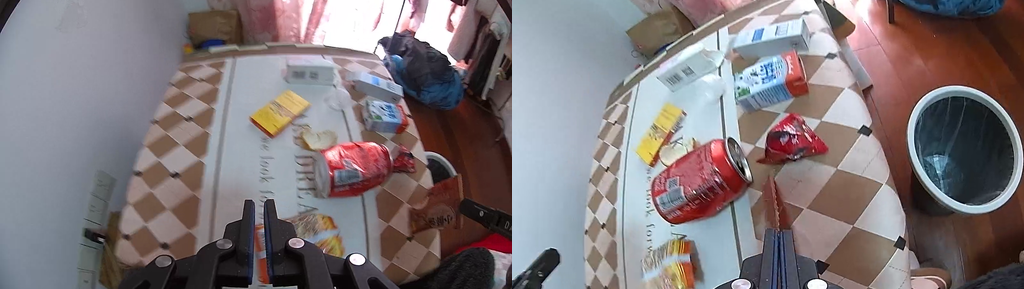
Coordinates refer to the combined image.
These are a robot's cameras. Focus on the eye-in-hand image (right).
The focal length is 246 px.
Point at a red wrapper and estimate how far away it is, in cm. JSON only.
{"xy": [794, 144], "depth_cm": 23.9}
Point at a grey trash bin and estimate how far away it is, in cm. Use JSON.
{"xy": [965, 150], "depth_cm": 48.5}
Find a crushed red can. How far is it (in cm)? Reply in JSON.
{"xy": [696, 181], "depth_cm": 23.6}
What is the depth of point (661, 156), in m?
0.313
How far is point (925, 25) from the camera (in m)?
0.730
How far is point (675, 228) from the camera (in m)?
0.302
